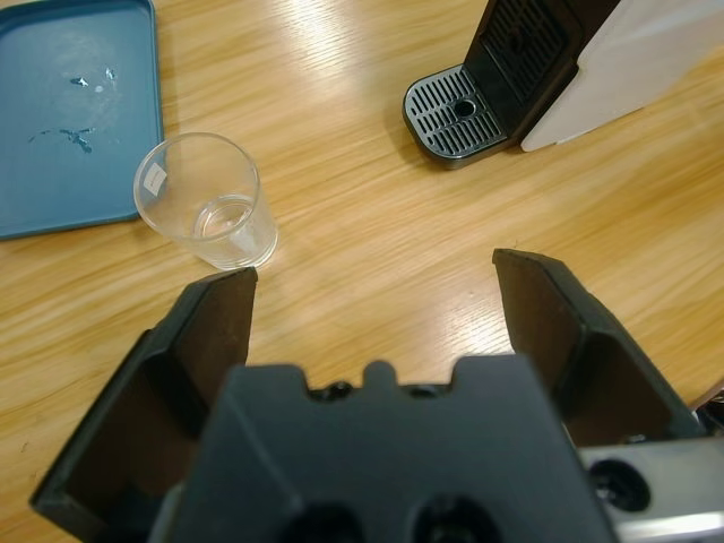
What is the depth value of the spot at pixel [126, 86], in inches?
Estimated at 11.6 inches.

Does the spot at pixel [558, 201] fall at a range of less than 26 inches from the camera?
yes

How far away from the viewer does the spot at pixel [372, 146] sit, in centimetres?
The spot at pixel [372, 146] sits about 31.1 centimetres away.

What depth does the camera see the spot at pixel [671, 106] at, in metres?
Somewhere near 0.358 metres.

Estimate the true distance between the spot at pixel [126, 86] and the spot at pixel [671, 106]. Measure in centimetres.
Approximately 55.2 centimetres.

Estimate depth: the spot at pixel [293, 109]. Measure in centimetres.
It's 31.0 centimetres away.

